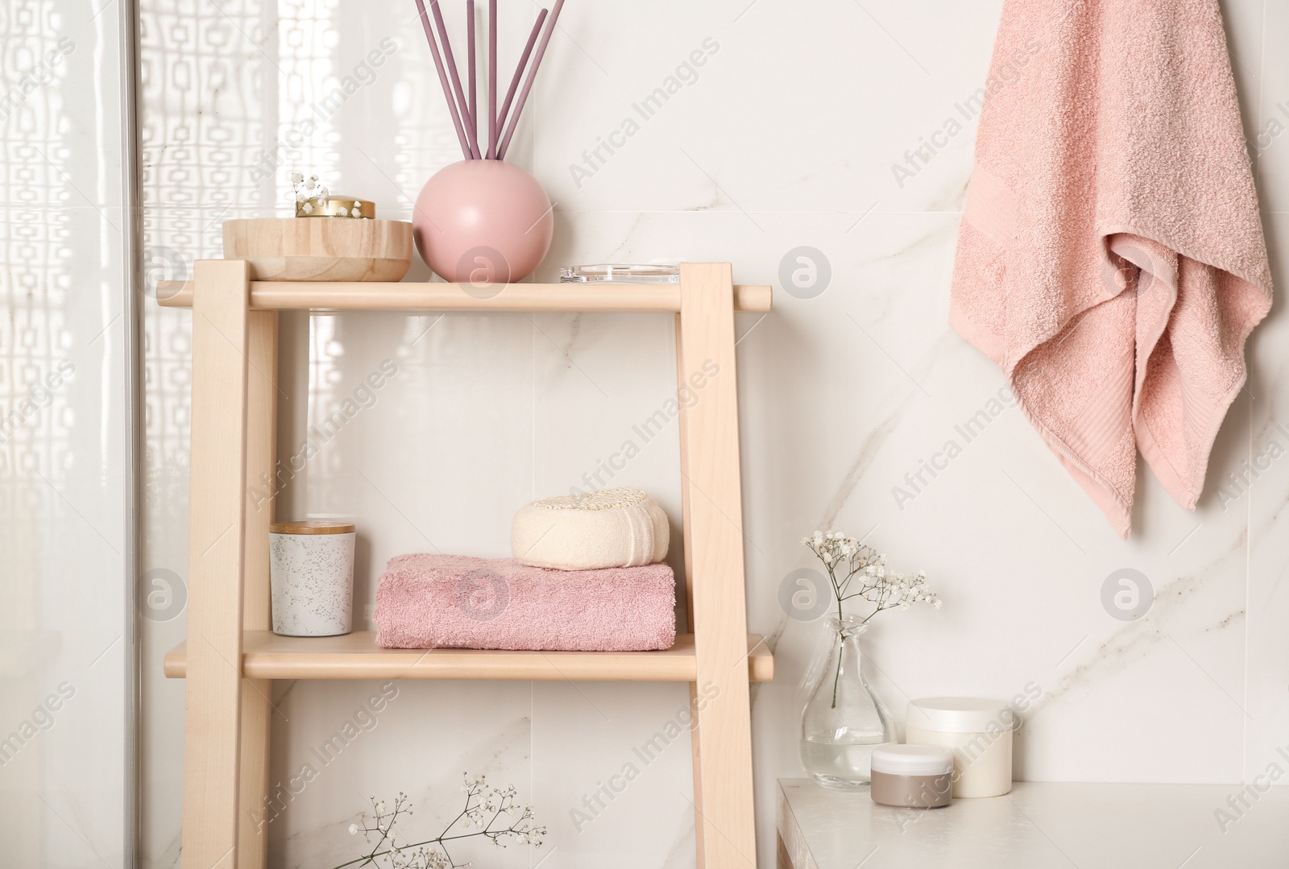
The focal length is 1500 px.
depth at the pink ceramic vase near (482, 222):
46.3 in.
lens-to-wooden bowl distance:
45.1 in.
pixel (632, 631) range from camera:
44.9 in.
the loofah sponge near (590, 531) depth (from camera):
45.8 in.
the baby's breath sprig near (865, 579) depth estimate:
50.5 in.
